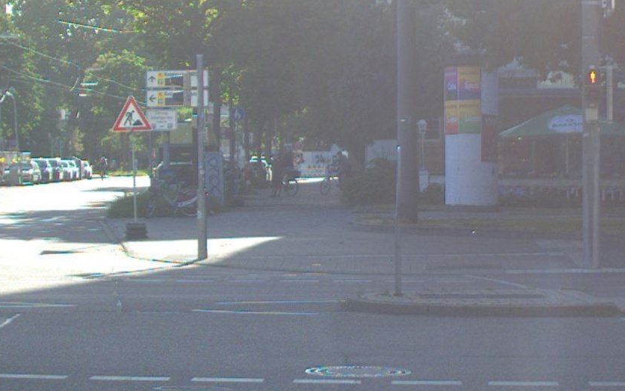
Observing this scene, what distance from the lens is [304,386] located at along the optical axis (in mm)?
17990

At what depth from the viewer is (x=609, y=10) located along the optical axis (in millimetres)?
40480

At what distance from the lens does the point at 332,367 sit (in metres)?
19.5

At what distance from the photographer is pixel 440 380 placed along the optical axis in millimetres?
18550

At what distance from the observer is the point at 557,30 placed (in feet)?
152
